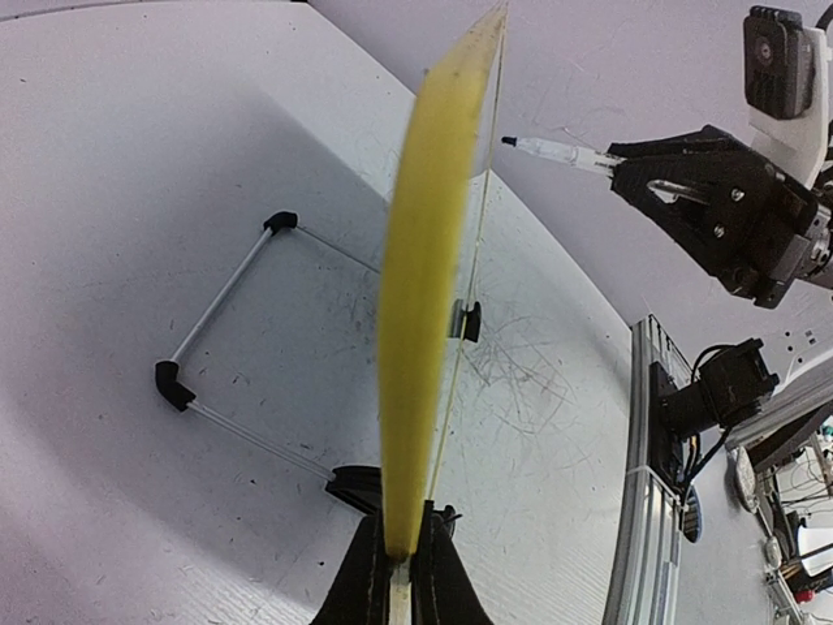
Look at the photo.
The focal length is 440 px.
How much space is there between your fingertips and the marker at pixel (586, 159)?
a. 17.1 cm
b. 26.3 cm
a. 17.1 cm
